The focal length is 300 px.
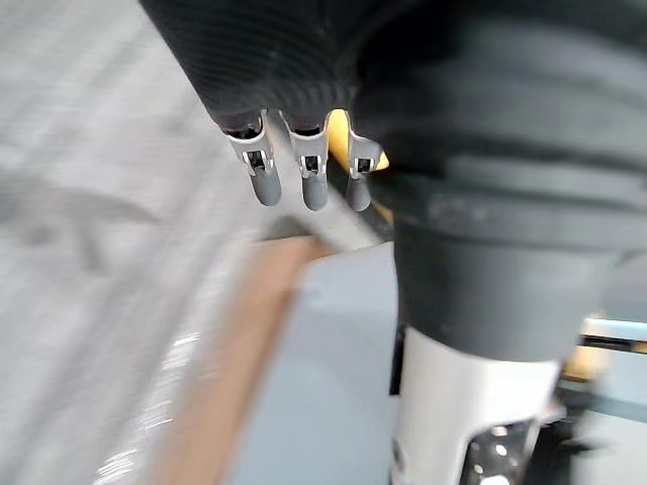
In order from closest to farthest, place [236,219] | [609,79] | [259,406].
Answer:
[609,79] < [259,406] < [236,219]

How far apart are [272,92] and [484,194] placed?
0.060 m

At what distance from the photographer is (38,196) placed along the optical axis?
0.438 m

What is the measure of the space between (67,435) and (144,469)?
0.132 metres

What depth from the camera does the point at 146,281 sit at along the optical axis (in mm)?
535

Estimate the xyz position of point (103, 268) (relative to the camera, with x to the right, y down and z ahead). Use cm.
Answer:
(-37.0, 2.5, 49.3)

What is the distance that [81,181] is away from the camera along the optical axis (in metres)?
0.473

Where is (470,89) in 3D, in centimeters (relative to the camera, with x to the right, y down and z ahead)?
(1.6, -1.9, 3.5)

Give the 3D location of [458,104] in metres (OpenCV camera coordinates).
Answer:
(0.015, -0.017, 0.036)

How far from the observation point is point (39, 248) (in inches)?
17.29

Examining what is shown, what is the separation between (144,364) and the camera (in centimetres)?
53.3

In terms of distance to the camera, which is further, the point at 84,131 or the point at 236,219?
the point at 236,219

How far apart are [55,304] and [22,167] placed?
201 millimetres

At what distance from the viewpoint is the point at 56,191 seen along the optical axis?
0.452 m

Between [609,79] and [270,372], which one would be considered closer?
[609,79]

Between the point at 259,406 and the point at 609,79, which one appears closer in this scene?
the point at 609,79

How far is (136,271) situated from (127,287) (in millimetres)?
30

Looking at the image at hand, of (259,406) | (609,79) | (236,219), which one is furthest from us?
(236,219)

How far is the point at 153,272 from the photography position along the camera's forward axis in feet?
1.783

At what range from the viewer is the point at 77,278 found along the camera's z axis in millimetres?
469

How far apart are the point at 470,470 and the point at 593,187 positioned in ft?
0.141

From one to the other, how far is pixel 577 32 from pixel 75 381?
64.5 centimetres

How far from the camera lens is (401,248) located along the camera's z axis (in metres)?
0.048
